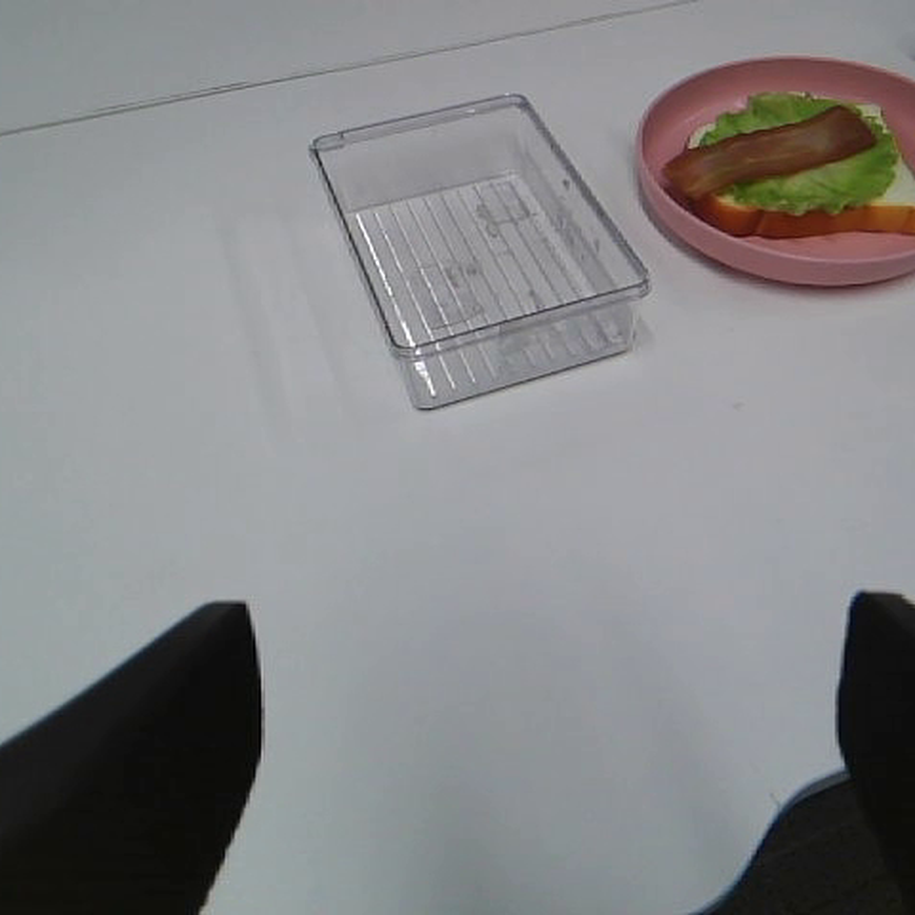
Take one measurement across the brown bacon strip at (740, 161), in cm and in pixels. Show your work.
Real size ≈ 12.6 cm
Opposite edges: (670, 182), (866, 124)
Size in the image = sqrt((866 - 670)^2 + (182 - 124)^2) = 204 px
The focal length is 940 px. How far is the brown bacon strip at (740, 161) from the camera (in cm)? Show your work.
Depth = focal length * real size / size in the image = 940 * 12.6 / 204 = 58.1 cm
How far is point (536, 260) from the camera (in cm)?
54.9
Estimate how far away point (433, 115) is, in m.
0.559
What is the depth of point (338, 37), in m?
0.720
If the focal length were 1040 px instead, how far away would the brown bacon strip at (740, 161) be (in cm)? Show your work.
Depth = focal length * real size / size in the image = 1040 * 12.6 / 204 = 64.2 cm
